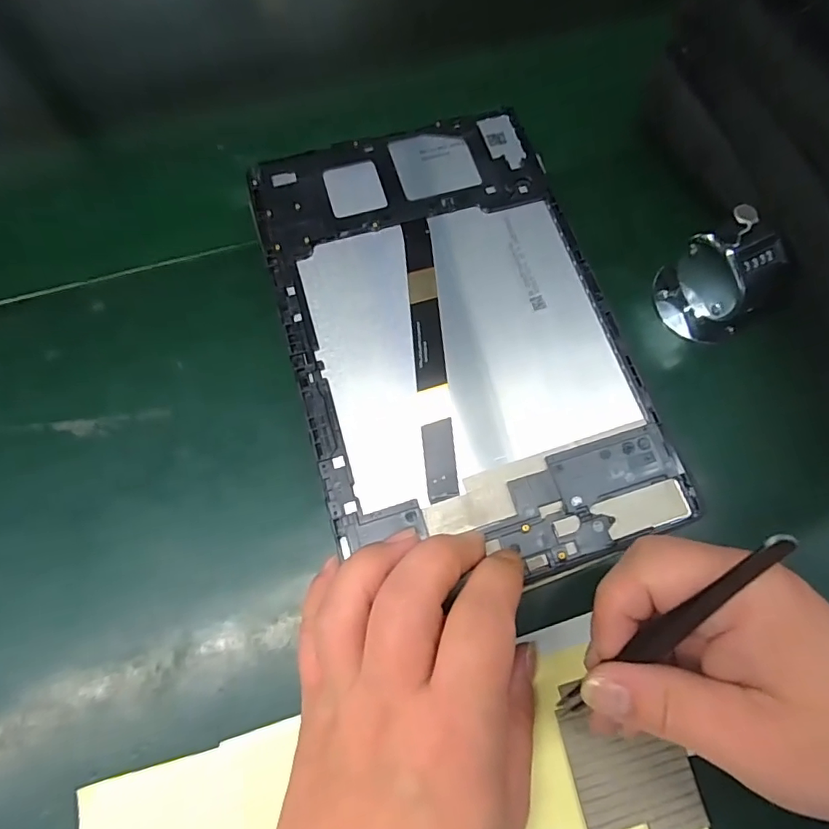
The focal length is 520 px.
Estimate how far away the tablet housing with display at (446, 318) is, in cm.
24.8
